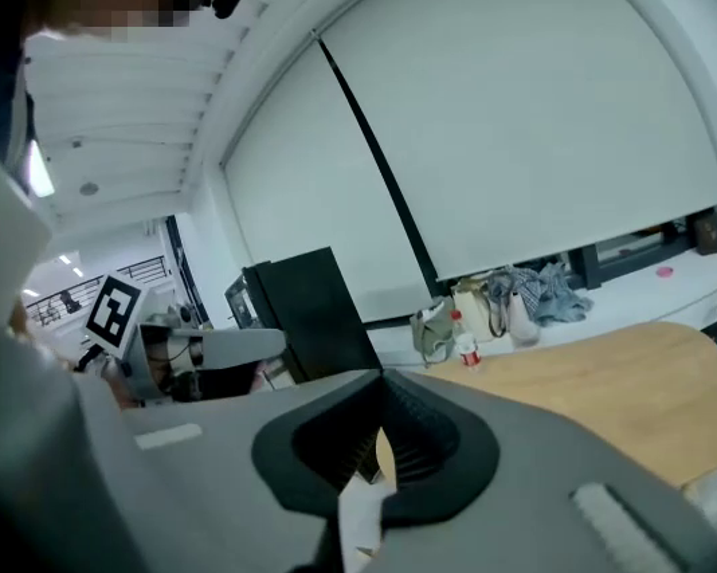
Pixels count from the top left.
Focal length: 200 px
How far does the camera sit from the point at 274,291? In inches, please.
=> 25.5in
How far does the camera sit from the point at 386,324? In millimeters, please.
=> 1511mm
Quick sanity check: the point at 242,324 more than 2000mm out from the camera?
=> nope
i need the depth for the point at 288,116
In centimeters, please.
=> 114.6cm
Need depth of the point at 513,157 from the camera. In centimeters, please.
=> 61.7cm
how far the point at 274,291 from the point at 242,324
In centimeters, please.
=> 30.2cm
